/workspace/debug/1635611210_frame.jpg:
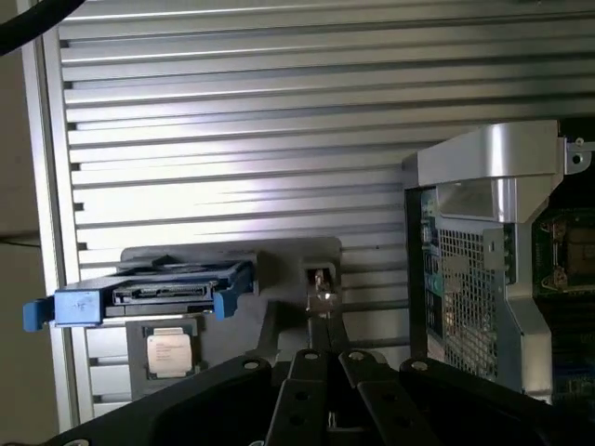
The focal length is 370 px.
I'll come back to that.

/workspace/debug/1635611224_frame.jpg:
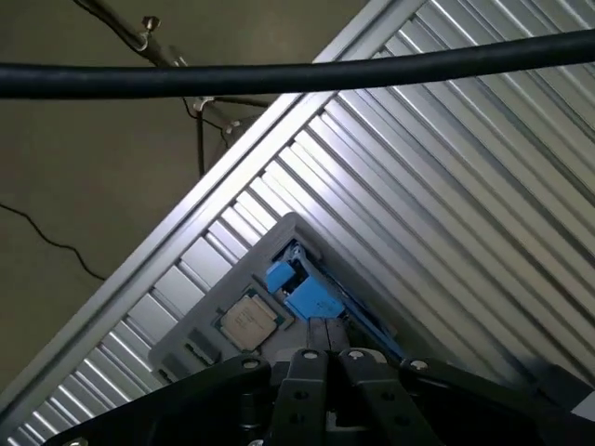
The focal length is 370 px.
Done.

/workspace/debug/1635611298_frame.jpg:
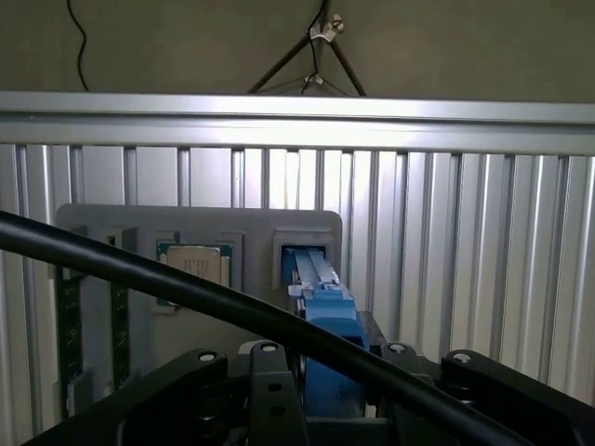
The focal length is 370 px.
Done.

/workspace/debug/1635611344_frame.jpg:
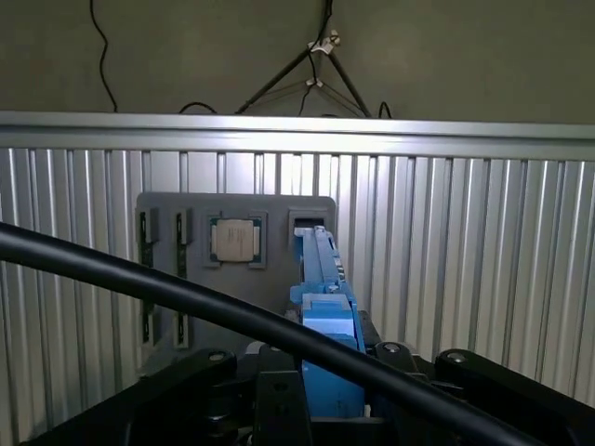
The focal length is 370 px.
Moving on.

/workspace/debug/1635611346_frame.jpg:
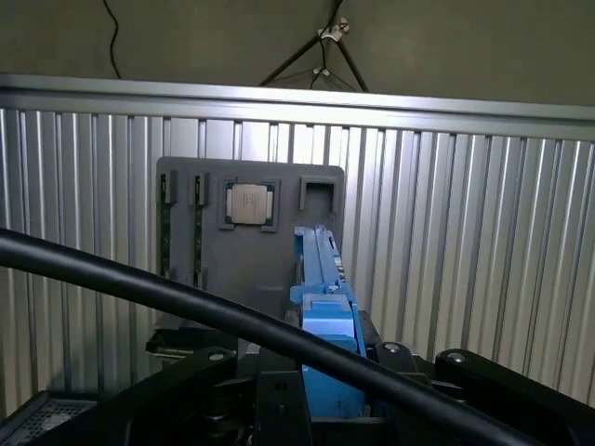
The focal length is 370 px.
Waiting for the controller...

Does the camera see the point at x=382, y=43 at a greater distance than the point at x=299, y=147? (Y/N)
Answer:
Y.
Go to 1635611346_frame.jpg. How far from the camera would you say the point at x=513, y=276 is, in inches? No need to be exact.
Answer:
17 inches.
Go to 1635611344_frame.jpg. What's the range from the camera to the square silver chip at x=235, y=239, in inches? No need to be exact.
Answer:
15 inches.
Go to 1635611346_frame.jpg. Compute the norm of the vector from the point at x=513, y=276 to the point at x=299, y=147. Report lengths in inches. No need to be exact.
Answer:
12 inches.
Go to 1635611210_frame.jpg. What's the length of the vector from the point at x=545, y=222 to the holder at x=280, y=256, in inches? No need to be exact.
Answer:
10 inches.
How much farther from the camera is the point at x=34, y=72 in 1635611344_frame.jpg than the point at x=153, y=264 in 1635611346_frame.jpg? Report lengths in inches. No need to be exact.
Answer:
30 inches.
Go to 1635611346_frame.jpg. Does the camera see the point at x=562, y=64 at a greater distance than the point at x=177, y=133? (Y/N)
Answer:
Y.
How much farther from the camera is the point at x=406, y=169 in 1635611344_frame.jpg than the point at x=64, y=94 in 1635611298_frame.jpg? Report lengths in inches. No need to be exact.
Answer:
5 inches.
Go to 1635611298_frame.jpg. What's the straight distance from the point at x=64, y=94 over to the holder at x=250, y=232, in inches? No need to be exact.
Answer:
7 inches.
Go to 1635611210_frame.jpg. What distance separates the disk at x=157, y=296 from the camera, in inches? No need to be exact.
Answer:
9 inches.
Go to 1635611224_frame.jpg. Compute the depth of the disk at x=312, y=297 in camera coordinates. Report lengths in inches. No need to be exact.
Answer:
8 inches.
